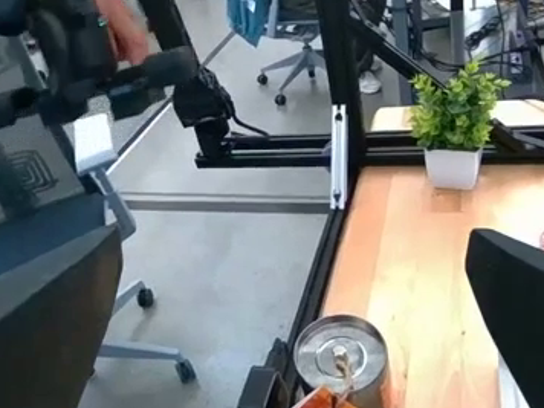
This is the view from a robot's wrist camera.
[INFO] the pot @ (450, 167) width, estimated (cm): 6.4
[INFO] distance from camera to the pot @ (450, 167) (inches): 25.6
